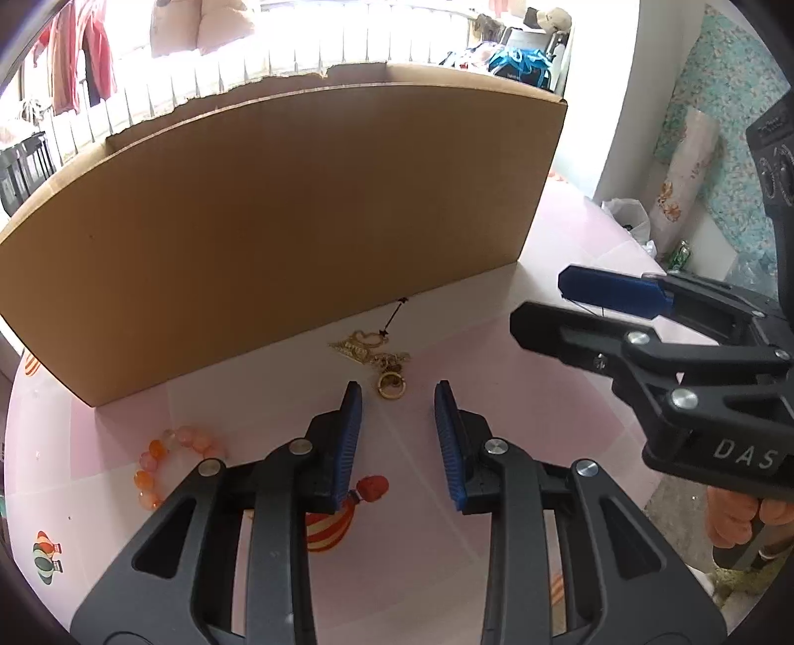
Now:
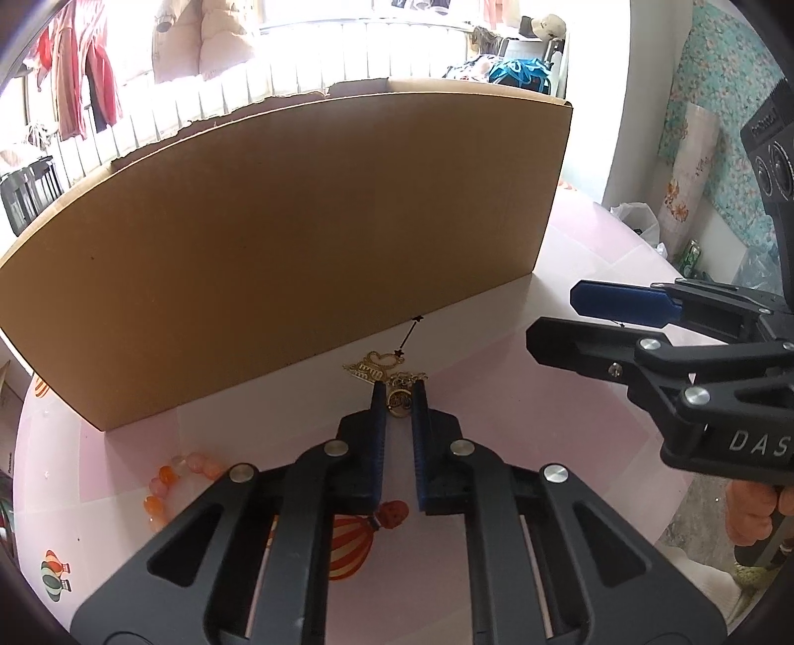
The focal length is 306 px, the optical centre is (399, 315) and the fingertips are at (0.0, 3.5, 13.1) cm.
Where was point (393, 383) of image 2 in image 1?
[377, 363]
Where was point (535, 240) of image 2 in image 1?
[522, 230]
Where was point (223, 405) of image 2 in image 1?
[212, 380]
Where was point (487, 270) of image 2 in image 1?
[473, 257]
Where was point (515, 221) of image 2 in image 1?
[505, 211]
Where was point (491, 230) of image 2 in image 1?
[481, 219]
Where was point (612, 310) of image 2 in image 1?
[600, 298]
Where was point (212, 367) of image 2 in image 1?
[204, 343]
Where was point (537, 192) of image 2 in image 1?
[527, 186]
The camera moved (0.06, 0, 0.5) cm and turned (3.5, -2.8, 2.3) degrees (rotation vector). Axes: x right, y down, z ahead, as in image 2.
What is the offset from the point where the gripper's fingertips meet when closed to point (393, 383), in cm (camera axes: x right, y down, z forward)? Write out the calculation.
Match in image 1: (377, 363)
Lens distortion: small
Without the rotation = (377, 363) rotated by (-3.5, 2.8, -2.3) degrees = (394, 383)
Shift in x = 394 - 393 = 1 px, too small to triangulate
Estimated depth: about 13.6 cm
Right of the camera = (x - centre x) * depth / focal length = (393 - 399) * 13.6 / 306 = -0.3 cm
Down from the camera = (y - centre y) * depth / focal length = (383 - 315) * 13.6 / 306 = 3.0 cm
From the fingertips = (right, down, depth) - fingertips = (-0.3, 3.0, 13.6) - (0.0, 3.5, 13.1) = (-0.3, -0.5, 0.5) cm
Between the fingers? maybe
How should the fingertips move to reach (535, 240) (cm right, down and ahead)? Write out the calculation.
Match in image 1: (522, 230)
Lens distortion: small
Without the rotation = (522, 230) rotated by (-3.5, 2.8, -2.3) degrees = (534, 243)
Shift in y = 243 - 240 = 3 px, too small to triangulate
Estimated depth: about 16.7 cm
Right of the camera: about 8.2 cm
Down from the camera: about -4.5 cm
From the fingertips = (right, down, depth) - fingertips = (8.2, -4.5, 16.7) - (0.0, 3.5, 13.1) = (8.2, -8.0, 3.6) cm
Between the fingers? no
